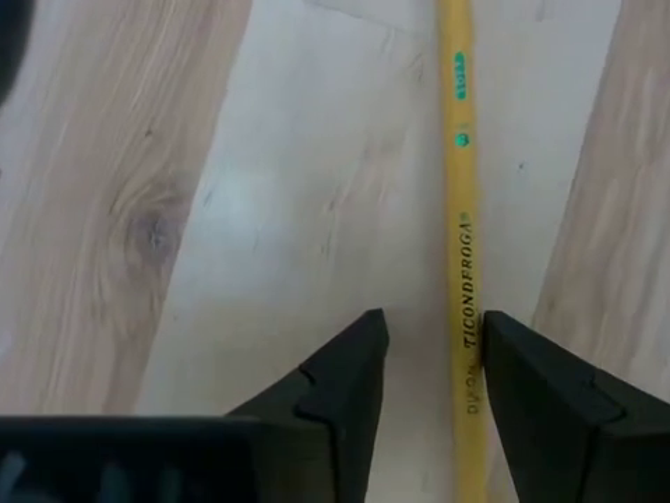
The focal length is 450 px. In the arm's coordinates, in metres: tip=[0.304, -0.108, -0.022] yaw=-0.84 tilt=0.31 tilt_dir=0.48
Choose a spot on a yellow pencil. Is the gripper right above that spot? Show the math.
Yellow pencil: at (461, 210)
Where the gripper would land: (436, 335)
Gap right in the picture ≈ 0.003 m
Gap up in the picture ≈ 0.028 m
Picture right, in the arm's axes = (cos(yaw), sin(yaw)) = (cos(-0.84), sin(-0.84)) = (0.667, -0.745)
Picture up, in the arm's axes = (-sin(yaw), cos(yaw)) = (0.745, 0.667)
Move = gap right * picture right + gap up * picture up = 0.003 * (0.667, -0.745) + 0.028 * (0.745, 0.667) = (0.023, 0.016) m
Goal = tip + move = (0.304, -0.108) + (0.023, 0.016) = (0.327, -0.092) m
Distance to move = sqrt(0.023^2 + 0.016^2) = 0.028 m
Lined up (within 0.02 m)? 0.028 >= 0.02, so no
